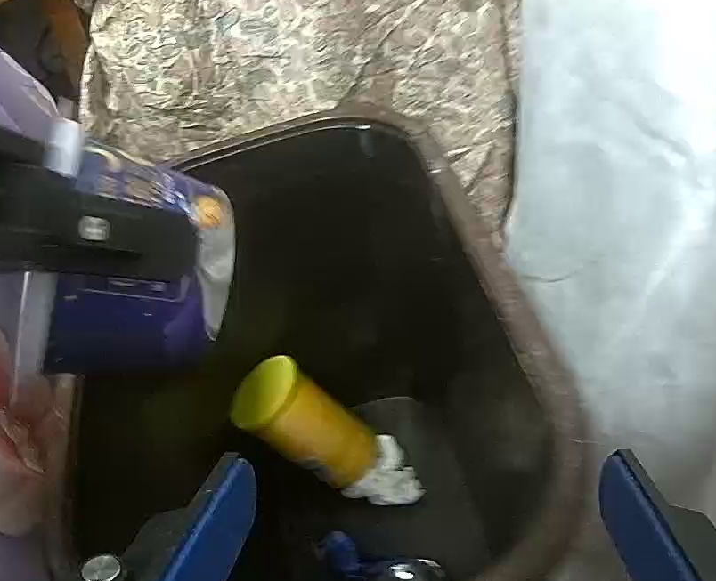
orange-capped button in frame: N
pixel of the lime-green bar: Lime-green bar not visible
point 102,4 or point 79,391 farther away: Point 102,4
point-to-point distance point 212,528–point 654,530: 7.7 centimetres
